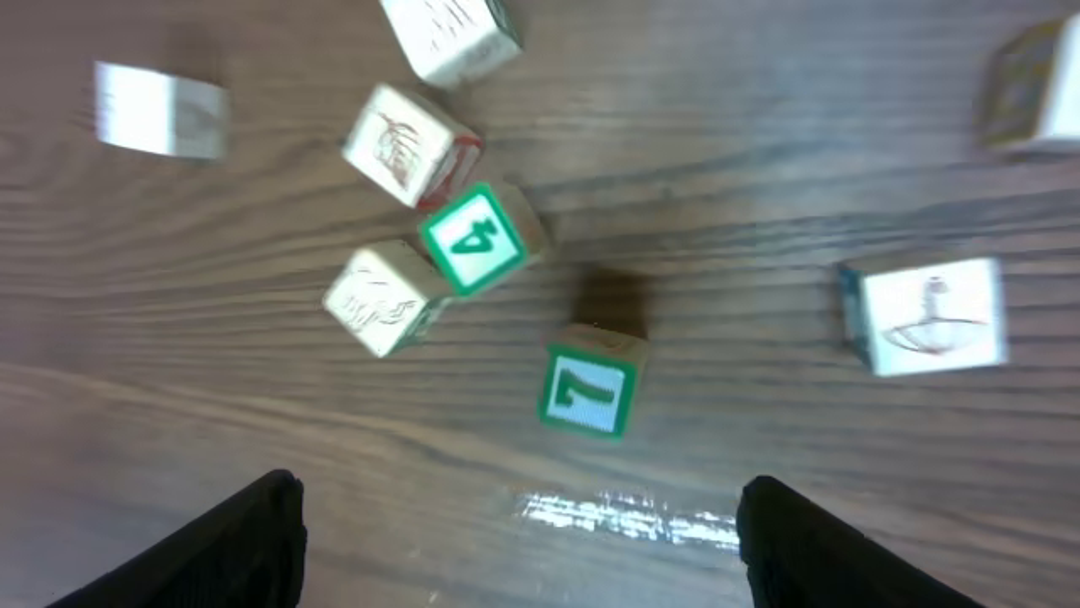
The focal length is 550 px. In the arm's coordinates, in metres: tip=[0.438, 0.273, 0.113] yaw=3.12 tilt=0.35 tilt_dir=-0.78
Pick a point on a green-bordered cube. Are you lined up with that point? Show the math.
Green-bordered cube: at (598, 357)
Going straight down, the gripper lands at: (604, 364)
Offset right in the picture ≈ -0.002 m
Offset up in the picture ≈ 0.003 m
Picture right, in the arm's axes = (cos(yaw), sin(yaw)) = (cos(3.12), sin(3.12)) = (-1.000, 0.022)
Picture up, in the arm's axes = (-sin(yaw), cos(yaw)) = (-0.022, -1.000)
Move = offset right × picture right + offset up × picture up = -0.002 × (-1.000, 0.022) + 0.003 × (-0.022, -1.000) = (0.002, -0.003) m
Target = tip + move = (0.438, 0.273) + (0.002, -0.003) = (0.440, 0.270) m
Length of the move = √(0.002² + (-0.003)²) = 0.004 m
Lined up (within 0.02 m)? 0.004 < 0.02, so yes
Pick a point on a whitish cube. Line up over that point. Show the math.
Whitish cube: at (388, 298)
Going straight down, the gripper lands at: (604, 364)
Offset right in the picture ≈ -0.076 m
Offset up in the picture ≈ 0.017 m
Picture right, in the arm's axes = (cos(yaw), sin(yaw)) = (cos(3.12), sin(3.12)) = (-1.000, 0.022)
Picture up, in the arm's axes = (-sin(yaw), cos(yaw)) = (-0.022, -1.000)
Move = offset right × picture right + offset up × picture up = -0.076 × (-1.000, 0.022) + 0.017 × (-0.022, -1.000) = (0.076, -0.019) m
Target = tip + move = (0.438, 0.273) + (0.076, -0.019) = (0.514, 0.254) m
Length of the move = √(0.076² + (-0.019)²) = 0.078 m
Lined up before the move (within 0.02 m)? 0.078 ≥ 0.02, so no
